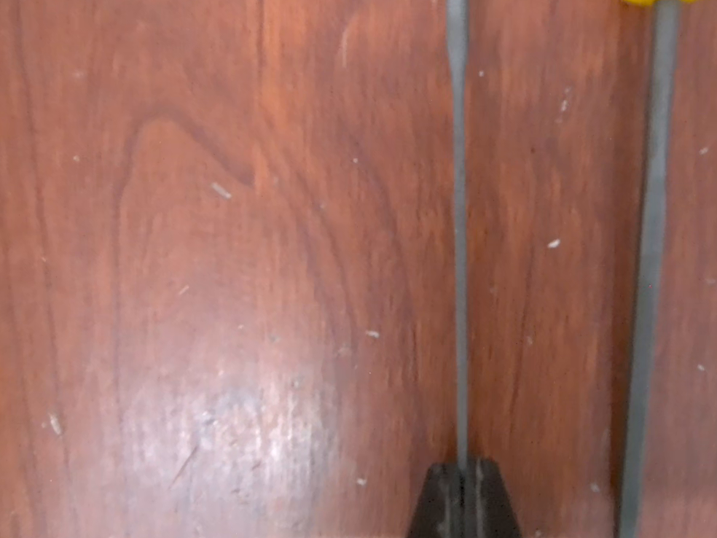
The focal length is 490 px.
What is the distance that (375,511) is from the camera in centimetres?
10.5

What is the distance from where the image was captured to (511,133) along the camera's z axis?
0.081m

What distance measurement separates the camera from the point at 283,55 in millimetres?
86

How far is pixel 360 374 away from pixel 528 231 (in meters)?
0.041

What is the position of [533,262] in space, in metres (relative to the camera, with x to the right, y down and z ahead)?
(0.032, -0.001, 0.086)

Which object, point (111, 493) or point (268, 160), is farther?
point (111, 493)

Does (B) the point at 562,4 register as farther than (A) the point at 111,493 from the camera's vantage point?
No

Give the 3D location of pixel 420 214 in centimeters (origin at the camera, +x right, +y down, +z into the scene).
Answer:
(1.1, -0.9, 8.8)

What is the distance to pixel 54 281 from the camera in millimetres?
105

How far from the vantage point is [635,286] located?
83 millimetres

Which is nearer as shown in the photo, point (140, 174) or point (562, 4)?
point (562, 4)

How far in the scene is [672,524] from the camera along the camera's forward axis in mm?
94

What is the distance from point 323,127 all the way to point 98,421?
0.070 metres

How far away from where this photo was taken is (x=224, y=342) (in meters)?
0.102

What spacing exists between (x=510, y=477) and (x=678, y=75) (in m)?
0.078

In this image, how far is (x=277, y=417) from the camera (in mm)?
104

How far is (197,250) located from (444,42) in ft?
0.185

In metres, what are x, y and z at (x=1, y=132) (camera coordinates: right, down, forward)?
(-0.061, -0.023, 0.100)

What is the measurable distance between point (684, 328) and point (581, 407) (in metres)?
0.024

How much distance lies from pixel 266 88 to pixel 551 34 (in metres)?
0.050

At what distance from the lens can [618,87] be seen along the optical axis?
0.075 m
